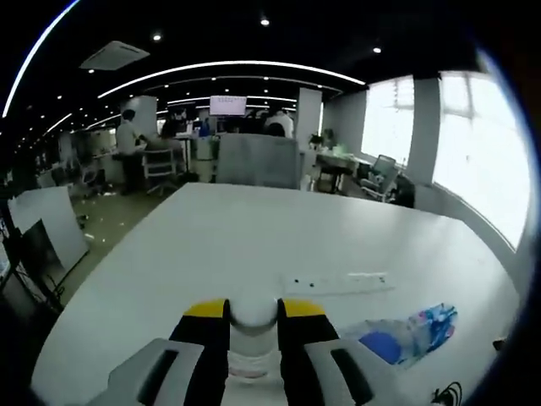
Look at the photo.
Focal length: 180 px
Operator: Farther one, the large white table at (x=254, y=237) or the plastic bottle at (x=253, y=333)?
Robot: the large white table
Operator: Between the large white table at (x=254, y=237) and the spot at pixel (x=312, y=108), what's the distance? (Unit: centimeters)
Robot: 508.2 cm
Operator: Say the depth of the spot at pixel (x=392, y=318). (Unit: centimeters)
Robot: 23.5 cm
